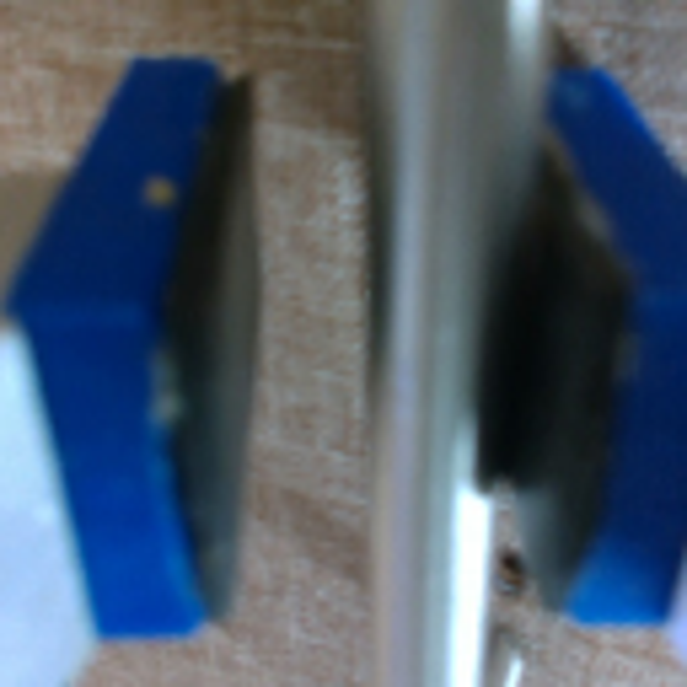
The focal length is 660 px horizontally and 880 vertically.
which is nearer, the surface at column 303, row 131 or the surface at column 335, row 576
Tell me briefly.
Going with the surface at column 303, row 131.

Is it the case that the surface at column 260, row 641 is closer to the camera than the surface at column 324, row 389?
no

Say the depth of the surface at column 335, row 539. (Unit: cm) Answer in a sentence.
It's roughly 11.1 centimeters from the lens.

Estimate depth: the surface at column 45, row 99. (Unit: cm) Answer in a sentence.
The depth is 9.1 centimeters.

i need the depth for the surface at column 346, row 378
(Unit: cm) Answer in a sentence.
I'd estimate 9.5 centimeters.

